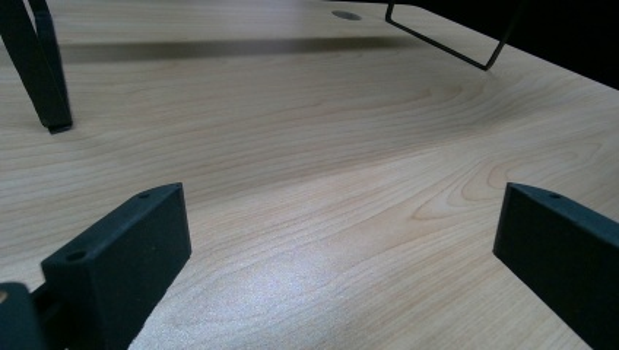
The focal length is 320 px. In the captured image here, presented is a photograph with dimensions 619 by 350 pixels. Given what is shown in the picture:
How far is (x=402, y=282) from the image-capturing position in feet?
0.371

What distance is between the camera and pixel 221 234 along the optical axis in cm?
11.6

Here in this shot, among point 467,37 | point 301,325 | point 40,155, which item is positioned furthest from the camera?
point 467,37

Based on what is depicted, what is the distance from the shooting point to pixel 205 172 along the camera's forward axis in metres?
0.140

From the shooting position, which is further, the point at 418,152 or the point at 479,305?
the point at 418,152

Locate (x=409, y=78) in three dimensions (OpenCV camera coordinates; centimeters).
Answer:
(8.8, -8.6, 27.8)

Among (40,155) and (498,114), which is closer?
(40,155)

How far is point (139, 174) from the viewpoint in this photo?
0.133m

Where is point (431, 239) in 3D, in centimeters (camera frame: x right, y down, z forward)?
(5.0, 2.7, 13.1)

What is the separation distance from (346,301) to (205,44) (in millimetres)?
234

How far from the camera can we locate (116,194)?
0.122 m

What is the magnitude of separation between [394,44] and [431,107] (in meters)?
0.149

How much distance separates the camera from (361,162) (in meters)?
0.166

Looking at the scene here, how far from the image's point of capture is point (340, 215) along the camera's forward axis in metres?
0.134

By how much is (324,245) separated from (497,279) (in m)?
0.068

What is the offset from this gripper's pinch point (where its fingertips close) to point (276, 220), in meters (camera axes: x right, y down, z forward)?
(-0.023, 0.011, 0.012)

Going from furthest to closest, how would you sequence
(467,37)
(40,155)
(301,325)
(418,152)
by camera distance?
(467,37), (418,152), (40,155), (301,325)

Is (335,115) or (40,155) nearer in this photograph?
(40,155)

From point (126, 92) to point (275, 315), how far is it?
15.6 cm

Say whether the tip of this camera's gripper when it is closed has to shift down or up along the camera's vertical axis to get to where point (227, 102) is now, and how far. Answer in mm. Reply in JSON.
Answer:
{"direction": "up", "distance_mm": 51}

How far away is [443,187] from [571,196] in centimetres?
8.0

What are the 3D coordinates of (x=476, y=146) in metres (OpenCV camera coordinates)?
(0.107, -0.019, 0.202)

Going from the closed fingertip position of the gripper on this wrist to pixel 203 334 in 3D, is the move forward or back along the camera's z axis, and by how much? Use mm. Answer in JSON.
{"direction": "back", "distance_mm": 25}

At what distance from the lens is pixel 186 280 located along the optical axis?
99 mm

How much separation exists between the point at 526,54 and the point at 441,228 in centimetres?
40.6

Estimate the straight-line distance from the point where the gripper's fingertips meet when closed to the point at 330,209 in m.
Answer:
0.023

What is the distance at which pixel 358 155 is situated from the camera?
171 millimetres
